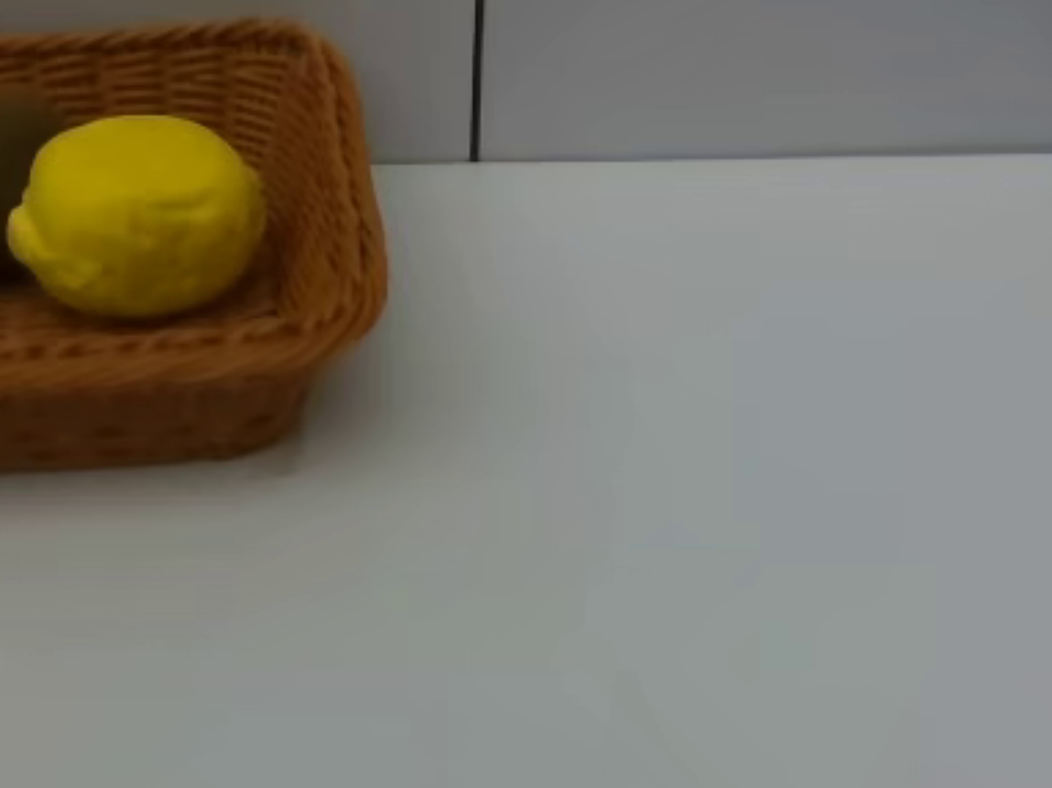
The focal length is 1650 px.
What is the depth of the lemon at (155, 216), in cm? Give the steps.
True size: about 8.4 cm
Opposite edges: (12, 216), (265, 216)
Apparent size = 265 - 12 = 253 px
Distance from the camera = focal length * true size / apparent size = 1650 * 8.4 / 253 = 54.8 cm
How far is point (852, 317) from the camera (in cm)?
60.7
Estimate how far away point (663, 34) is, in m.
0.630
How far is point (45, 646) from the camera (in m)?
0.498
